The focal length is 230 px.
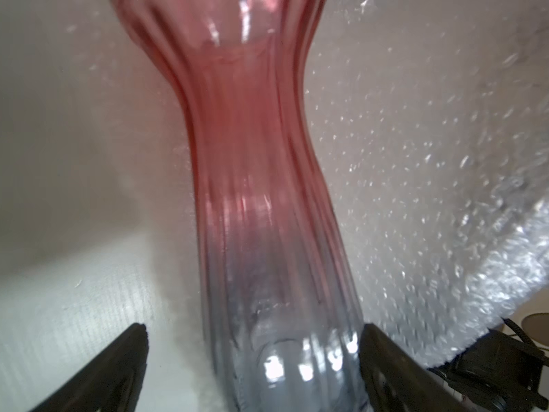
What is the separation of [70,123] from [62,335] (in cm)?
10.6

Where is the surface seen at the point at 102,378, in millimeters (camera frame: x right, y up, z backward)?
(-51, -48, -64)

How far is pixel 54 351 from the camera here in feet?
0.37

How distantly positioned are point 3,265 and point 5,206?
2.7cm

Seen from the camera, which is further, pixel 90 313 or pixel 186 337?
pixel 186 337

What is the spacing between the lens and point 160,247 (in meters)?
0.14

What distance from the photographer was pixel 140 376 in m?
0.09

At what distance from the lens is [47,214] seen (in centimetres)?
10.6

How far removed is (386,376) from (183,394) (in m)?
0.16

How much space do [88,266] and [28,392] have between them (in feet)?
0.21

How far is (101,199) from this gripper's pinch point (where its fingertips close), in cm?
10.6

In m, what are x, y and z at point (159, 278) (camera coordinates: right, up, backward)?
(-0.076, -0.045, -0.145)

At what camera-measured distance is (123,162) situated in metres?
0.12

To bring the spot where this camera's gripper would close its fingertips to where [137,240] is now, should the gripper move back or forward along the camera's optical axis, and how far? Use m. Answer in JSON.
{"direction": "forward", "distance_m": 0.039}

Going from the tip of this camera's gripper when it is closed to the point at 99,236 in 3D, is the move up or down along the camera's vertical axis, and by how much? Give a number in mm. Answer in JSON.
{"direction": "up", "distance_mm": 34}

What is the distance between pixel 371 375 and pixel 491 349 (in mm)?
374

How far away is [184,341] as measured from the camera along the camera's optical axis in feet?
0.53

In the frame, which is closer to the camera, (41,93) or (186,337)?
(41,93)

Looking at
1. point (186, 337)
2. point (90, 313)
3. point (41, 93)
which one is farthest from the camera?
point (186, 337)

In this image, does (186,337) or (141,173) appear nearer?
(141,173)

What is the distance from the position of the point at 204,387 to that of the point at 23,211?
0.17 m

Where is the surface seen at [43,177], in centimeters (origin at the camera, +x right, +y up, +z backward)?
(-11.4, 1.3, -10.3)

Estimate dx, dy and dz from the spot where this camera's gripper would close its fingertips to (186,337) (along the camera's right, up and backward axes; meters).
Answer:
(-0.056, -0.040, -0.068)

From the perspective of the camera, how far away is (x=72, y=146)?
10.9cm

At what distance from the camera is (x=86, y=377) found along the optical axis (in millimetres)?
62

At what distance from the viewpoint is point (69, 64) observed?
10.5cm

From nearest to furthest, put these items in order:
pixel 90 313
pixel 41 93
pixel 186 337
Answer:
1. pixel 41 93
2. pixel 90 313
3. pixel 186 337
